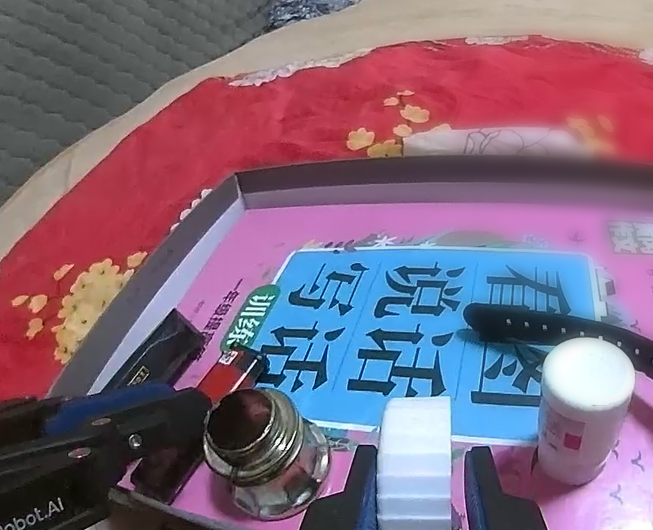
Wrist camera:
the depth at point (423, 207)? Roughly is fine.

Roughly 28 cm.

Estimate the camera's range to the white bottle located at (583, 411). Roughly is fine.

Roughly 10 cm.

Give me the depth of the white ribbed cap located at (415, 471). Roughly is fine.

Roughly 10 cm.

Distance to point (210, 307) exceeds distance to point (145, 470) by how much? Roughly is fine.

Roughly 9 cm.

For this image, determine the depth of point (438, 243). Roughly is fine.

Roughly 25 cm.

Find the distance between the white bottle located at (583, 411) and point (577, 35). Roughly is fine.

Roughly 75 cm.

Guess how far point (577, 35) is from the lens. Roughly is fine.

Roughly 62 cm.

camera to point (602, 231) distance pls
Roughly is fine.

Roughly 22 cm.

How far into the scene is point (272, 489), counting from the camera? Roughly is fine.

Roughly 14 cm.

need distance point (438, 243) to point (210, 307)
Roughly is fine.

Roughly 13 cm.

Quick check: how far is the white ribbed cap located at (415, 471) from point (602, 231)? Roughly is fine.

Roughly 19 cm.

